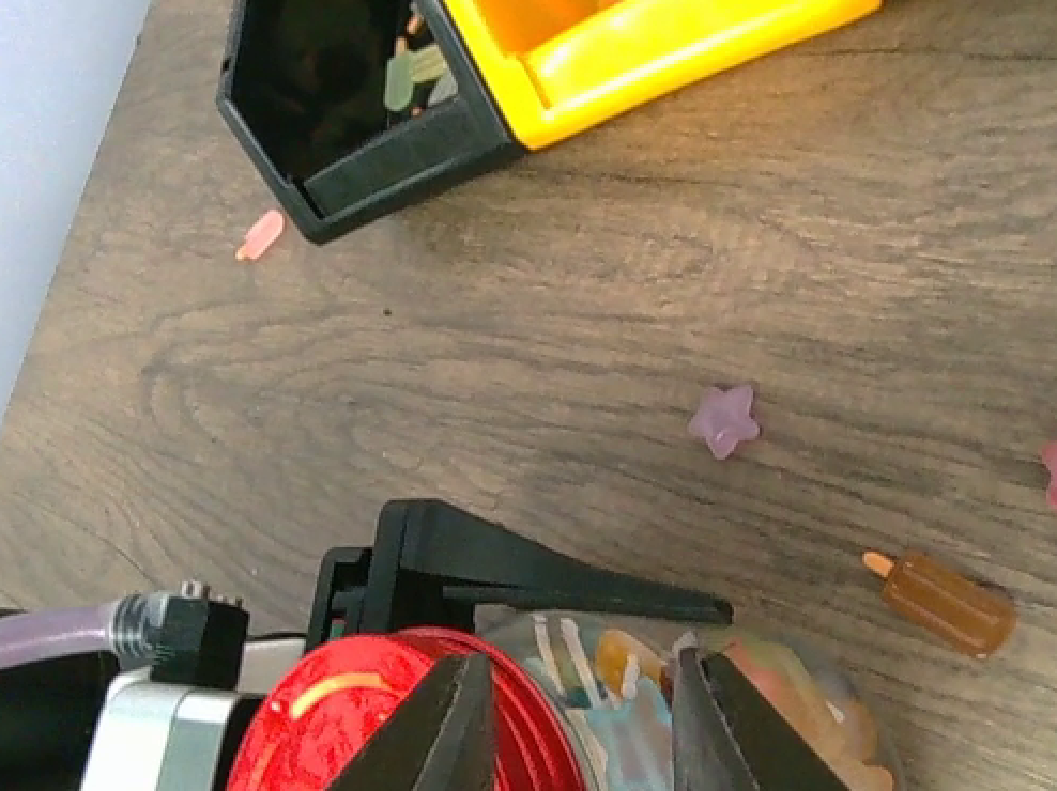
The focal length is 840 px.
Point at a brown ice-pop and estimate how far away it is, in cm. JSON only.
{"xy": [972, 616], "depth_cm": 18.7}
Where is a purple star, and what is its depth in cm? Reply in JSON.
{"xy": [722, 422], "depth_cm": 23.9}
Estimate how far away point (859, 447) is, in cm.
21.7
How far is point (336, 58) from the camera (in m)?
0.37
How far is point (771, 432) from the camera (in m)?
0.23
